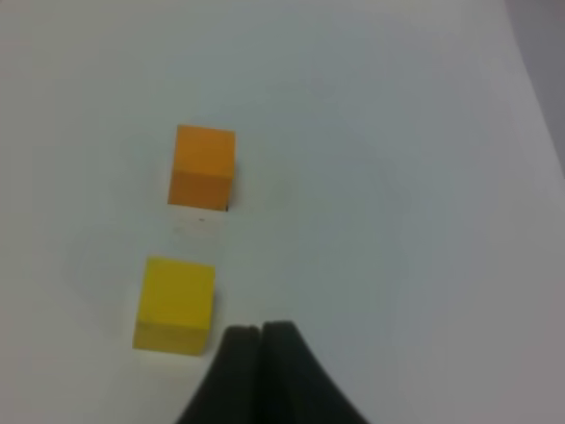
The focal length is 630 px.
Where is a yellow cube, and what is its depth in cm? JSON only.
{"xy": [175, 309], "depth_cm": 35.6}
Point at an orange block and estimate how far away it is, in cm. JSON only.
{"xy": [203, 169], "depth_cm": 41.6}
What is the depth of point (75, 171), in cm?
44.5
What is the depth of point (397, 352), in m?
0.408
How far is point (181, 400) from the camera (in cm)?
36.1
